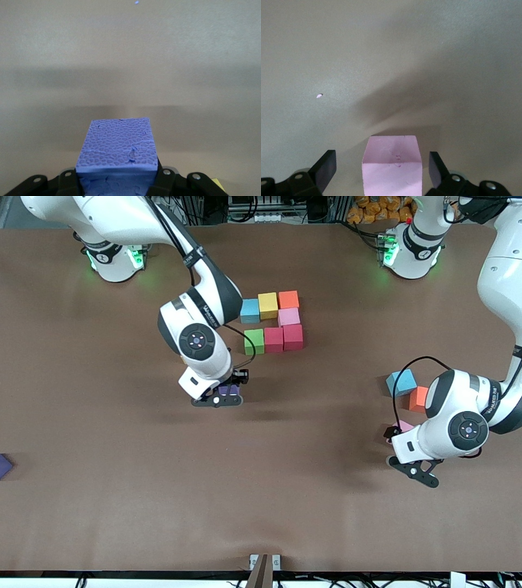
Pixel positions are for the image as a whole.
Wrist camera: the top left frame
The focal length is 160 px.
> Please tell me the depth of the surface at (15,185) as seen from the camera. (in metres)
0.301 metres.
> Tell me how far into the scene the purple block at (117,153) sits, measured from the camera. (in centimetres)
11.6 centimetres.
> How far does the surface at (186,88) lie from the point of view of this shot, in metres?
0.240 metres.
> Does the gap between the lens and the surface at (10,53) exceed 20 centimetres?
Yes.
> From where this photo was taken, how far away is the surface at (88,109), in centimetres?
25.5 centimetres.
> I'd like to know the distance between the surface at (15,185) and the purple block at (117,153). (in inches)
12.1 inches.
